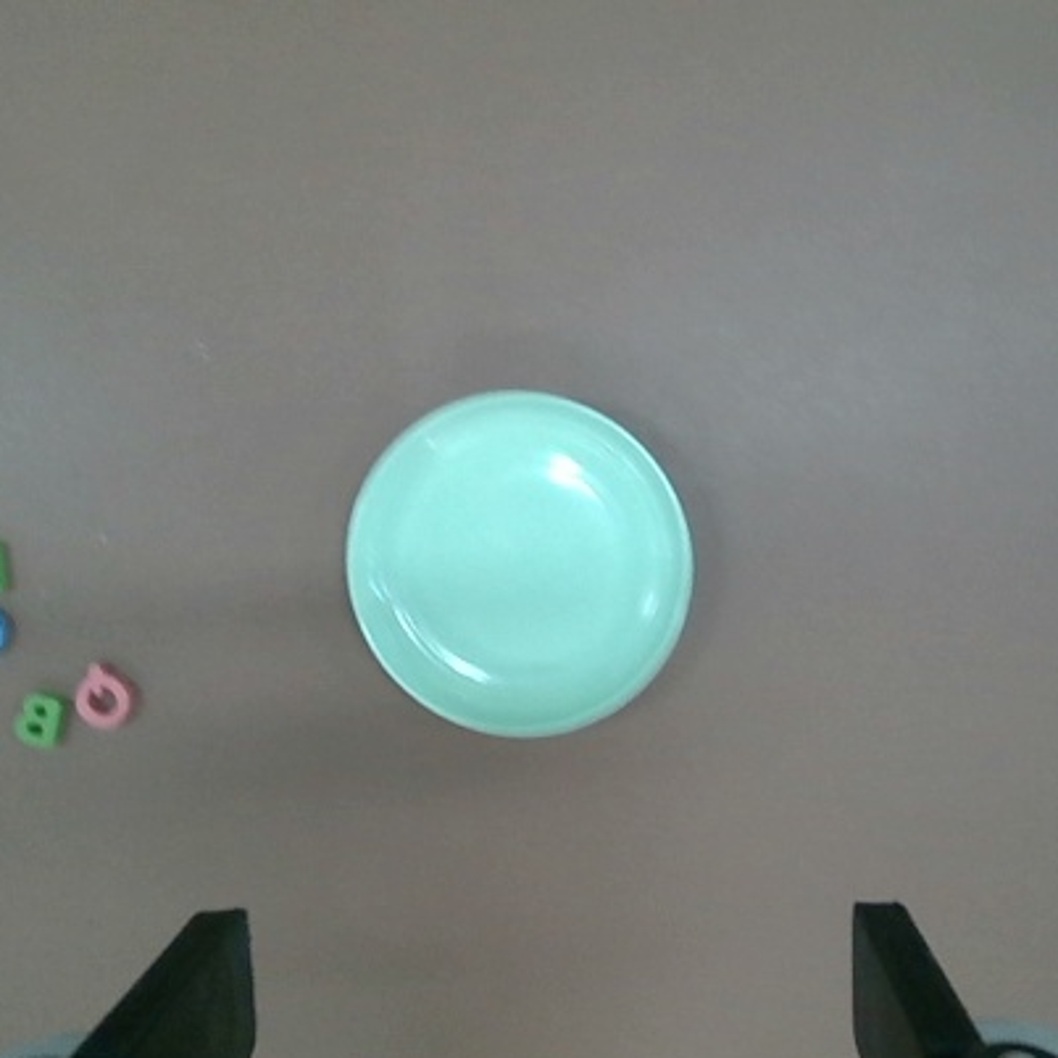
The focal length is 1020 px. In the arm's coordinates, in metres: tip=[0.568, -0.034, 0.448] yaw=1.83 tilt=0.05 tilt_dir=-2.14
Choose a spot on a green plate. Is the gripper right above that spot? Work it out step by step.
Green plate: at (519, 569)
Spot straight below the gripper: (620, 593)
Gap right in the picture ≈ -0.060 m
Gap up in the picture ≈ 0.015 m
Picture right, in the arm's axes = (cos(yaw), sin(yaw)) = (cos(1.83), sin(1.83)) = (-0.256, 0.967)
Picture up, in the arm's axes = (-sin(yaw), cos(yaw)) = (-0.967, -0.256)
Move = gap right · picture right + gap up · picture up = -0.060 · (-0.256, 0.967) + 0.015 · (-0.967, -0.256) = (0.001, -0.062) m
Target = tip + move = (0.568, -0.034) + (0.001, -0.062) = (0.569, -0.096) m
Distance to move = √(0.001² + (-0.062)²) = 0.062 m
Lined up (within 0.02 m)? 0.062 ≥ 0.02, so no
